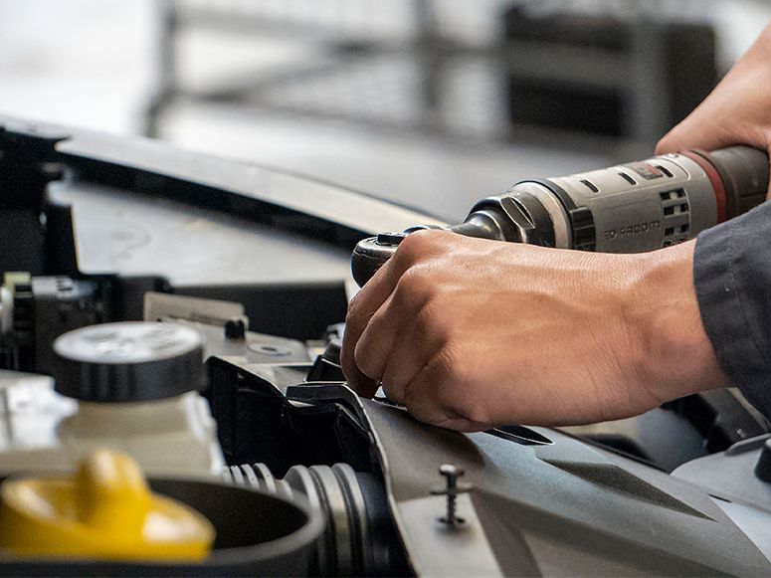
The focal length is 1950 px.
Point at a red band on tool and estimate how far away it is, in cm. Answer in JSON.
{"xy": [712, 181], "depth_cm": 119.7}
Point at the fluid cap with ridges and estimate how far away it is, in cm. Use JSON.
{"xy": [128, 361], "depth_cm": 74.6}
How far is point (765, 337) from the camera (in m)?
0.89
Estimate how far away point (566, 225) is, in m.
1.09
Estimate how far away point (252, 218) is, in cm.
135.1
